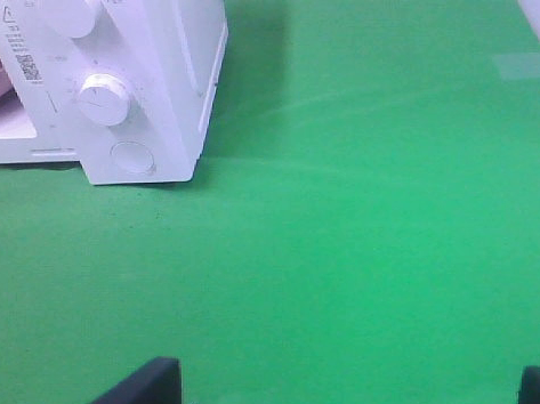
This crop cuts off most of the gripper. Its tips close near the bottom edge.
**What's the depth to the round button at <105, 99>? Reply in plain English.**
43.2 cm.

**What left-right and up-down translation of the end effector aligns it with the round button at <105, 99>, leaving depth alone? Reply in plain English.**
I'd say 18.0 cm to the left and 2.6 cm up.

